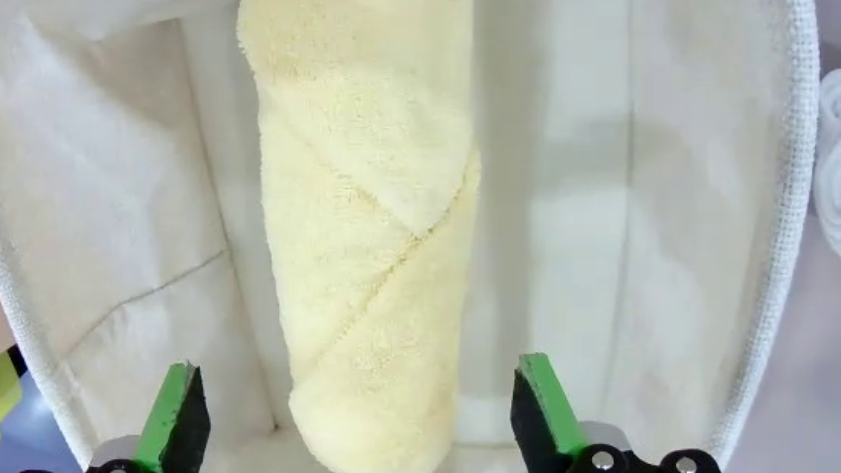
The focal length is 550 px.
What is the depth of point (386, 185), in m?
0.176
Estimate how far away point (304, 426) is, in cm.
23.1
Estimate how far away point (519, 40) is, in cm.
21.1
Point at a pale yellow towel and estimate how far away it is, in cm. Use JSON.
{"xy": [362, 212], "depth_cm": 18.1}
